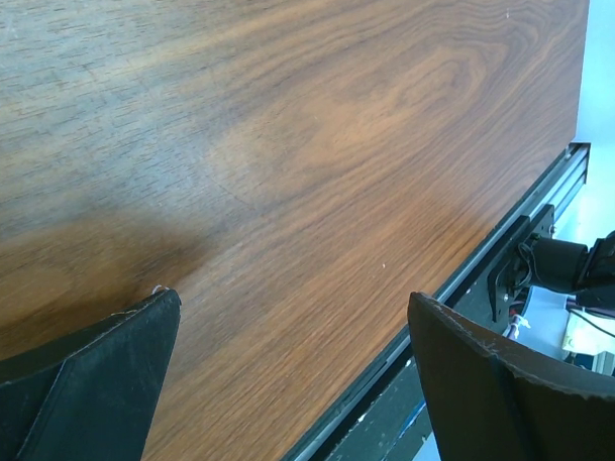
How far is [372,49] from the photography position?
0.231 meters

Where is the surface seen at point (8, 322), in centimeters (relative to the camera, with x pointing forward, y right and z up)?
(13.1, -9.9, -3.0)

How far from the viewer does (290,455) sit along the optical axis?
25.1 cm

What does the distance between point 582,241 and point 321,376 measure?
26.93 inches

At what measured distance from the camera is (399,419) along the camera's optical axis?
1.122ft

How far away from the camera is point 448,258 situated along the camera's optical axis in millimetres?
359

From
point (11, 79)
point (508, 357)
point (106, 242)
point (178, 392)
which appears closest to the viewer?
point (508, 357)

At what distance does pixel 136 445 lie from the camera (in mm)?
112

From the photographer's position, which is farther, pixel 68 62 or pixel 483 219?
pixel 483 219

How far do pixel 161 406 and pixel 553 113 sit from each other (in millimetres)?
556

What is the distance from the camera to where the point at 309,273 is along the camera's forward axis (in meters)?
0.230

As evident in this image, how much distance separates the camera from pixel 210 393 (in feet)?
0.643

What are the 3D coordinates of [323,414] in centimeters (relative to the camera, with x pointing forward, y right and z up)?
(26.9, 1.1, -12.7)

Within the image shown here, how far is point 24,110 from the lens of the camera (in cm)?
12.3

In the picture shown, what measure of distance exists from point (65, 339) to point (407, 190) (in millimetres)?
239

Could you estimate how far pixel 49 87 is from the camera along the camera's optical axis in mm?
127

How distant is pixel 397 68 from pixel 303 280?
0.486ft

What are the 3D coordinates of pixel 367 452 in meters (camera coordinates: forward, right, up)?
(0.313, 0.048, -0.179)

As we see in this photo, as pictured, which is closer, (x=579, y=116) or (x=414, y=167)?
(x=414, y=167)

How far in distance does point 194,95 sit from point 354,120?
4.06 inches

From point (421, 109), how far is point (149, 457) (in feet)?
0.871

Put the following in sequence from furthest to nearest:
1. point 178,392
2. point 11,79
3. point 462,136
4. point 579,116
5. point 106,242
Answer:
point 579,116 → point 462,136 → point 178,392 → point 106,242 → point 11,79

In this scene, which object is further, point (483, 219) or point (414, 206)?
point (483, 219)
